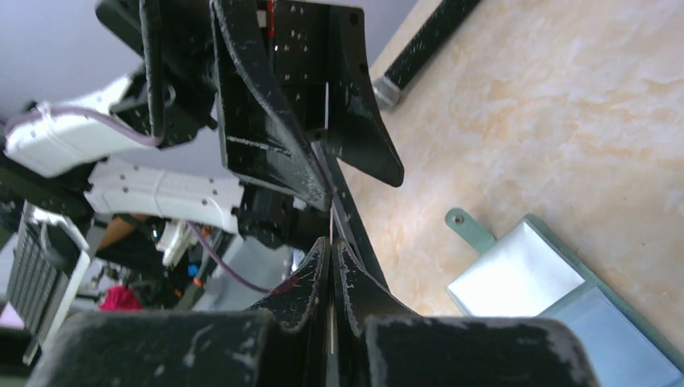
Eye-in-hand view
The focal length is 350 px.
pixel (x=308, y=134) vs pixel (x=30, y=76) closest	pixel (x=308, y=134)
sensor-to-pixel (x=615, y=351) distance (inches)	9
pixel (x=34, y=225) distance from viewpoint (inches)	20
range to pixel (x=633, y=245) (inches)	9
camera-to-pixel (x=367, y=81) distance (inches)	9
pixel (x=123, y=245) camera depth (inches)	54
